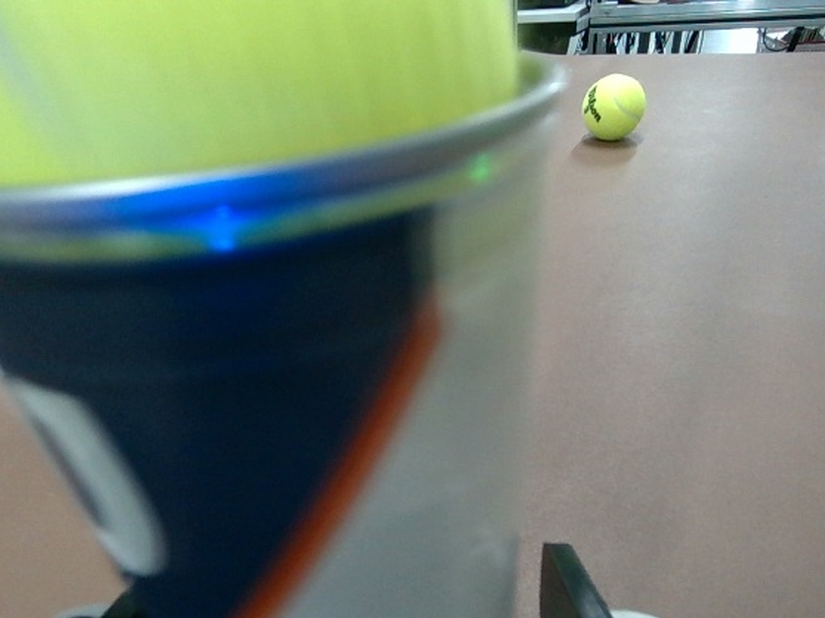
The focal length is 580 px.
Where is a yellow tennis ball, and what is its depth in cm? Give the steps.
Location: (614, 104)
Opposite edges: (614, 74), (614, 139)
Span in pixels = 139 - 74 = 65 px
Actual span: about 7.2 cm
Depth = focal length * actual span / span in pixels = 580 * 7.2 / 65 = 64.2 cm
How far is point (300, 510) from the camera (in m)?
0.127
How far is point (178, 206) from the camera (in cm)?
10.7
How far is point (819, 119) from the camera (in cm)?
65.5
